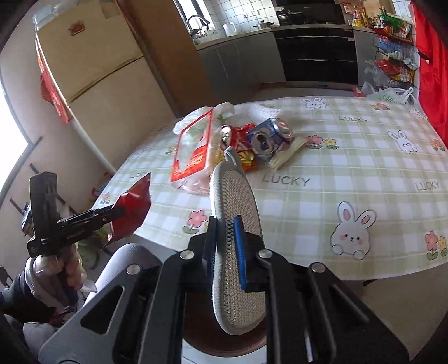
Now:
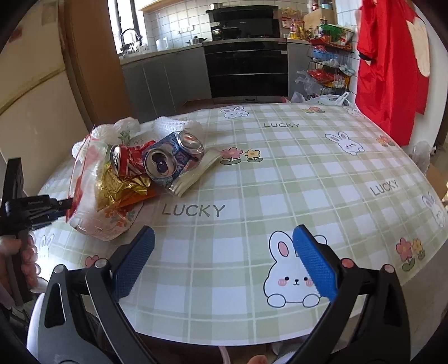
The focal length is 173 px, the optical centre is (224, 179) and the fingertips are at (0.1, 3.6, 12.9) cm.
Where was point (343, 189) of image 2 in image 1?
[394, 180]
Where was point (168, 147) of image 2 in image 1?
[266, 130]
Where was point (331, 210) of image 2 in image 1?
[383, 195]
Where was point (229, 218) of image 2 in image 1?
[312, 188]
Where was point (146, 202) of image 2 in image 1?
[248, 171]
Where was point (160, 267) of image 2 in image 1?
[261, 218]
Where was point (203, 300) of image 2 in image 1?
[289, 243]
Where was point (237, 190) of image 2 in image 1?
[319, 169]
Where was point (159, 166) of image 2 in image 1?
[262, 145]
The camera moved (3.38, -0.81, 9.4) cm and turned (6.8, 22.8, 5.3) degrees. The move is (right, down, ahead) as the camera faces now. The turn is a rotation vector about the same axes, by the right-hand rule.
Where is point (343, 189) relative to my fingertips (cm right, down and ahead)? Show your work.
Same point in image 1: (394, 180)
Lens distortion: too large to triangulate
Depth by eye ≈ 22.8 cm
Right of the camera ≈ 19.0 cm
Down from the camera ≈ 1.7 cm
From the fingertips = (right, down, depth) − fingertips = (19.0, 1.7, 22.8) − (0.1, 3.6, 12.9) = (18.9, -1.9, 9.9) cm
Is that point where the fingertips would close? no
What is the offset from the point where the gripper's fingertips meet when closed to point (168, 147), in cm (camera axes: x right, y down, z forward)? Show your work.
Same point in image 1: (266, 130)
Lens distortion: too large to triangulate
Depth by eye ≈ 28.7 cm
Right of the camera ≈ -9.9 cm
Down from the camera ≈ -5.6 cm
From the fingertips = (right, down, depth) − fingertips = (-9.9, -5.6, 28.7) − (0.1, 3.6, 12.9) = (-10.0, -9.2, 15.8) cm
Is that point where the fingertips would close? no
